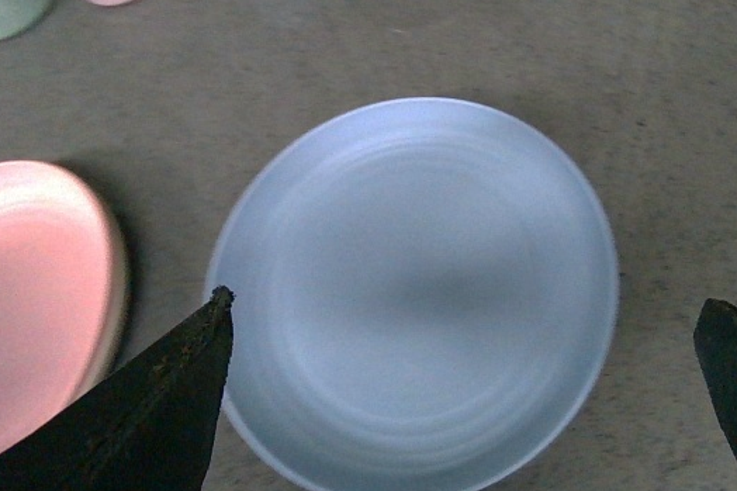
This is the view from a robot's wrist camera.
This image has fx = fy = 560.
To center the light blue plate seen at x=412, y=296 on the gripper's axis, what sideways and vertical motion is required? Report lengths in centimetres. It's 0.8 centimetres left and 13.5 centimetres down in the gripper's frame.
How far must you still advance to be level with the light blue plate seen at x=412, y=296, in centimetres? Something like 16.1 centimetres.
